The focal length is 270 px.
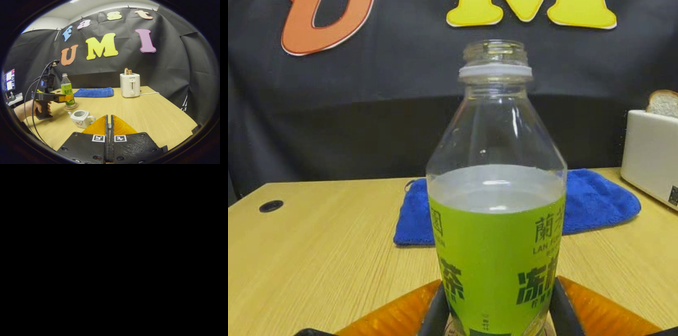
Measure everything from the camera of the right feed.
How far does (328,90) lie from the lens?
1.549 feet

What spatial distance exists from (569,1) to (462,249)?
52.6cm

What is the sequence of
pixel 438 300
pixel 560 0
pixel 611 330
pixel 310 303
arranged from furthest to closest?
pixel 560 0 → pixel 310 303 → pixel 438 300 → pixel 611 330

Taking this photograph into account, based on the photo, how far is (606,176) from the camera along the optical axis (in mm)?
441

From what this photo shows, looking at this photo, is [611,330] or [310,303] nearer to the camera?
[611,330]

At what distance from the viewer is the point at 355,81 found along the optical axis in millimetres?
462

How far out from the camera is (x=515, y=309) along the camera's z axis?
0.306ft

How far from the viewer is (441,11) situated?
0.41 meters

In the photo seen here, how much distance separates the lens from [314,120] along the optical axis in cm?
49.5

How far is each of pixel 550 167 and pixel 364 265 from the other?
0.24 m

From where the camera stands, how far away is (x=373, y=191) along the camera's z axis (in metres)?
0.45

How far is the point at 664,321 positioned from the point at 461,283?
18.4 cm

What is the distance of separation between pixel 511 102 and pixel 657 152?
36.7 cm

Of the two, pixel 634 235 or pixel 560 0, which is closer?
pixel 634 235

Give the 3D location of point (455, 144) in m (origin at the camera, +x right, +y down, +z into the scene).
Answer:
(0.001, -0.010, 0.095)

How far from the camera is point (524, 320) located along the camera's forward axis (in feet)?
0.32

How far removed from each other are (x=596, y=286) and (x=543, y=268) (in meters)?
0.15

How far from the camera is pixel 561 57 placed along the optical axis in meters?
0.41

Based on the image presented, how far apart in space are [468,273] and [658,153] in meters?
0.39

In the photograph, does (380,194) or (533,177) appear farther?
(380,194)

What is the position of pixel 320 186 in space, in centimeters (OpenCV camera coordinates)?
(-27.8, 4.0, 49.9)

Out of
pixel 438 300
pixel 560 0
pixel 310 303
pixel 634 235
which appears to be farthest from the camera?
pixel 560 0

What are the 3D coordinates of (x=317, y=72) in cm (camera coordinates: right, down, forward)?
(-29.4, -22.8, 46.5)
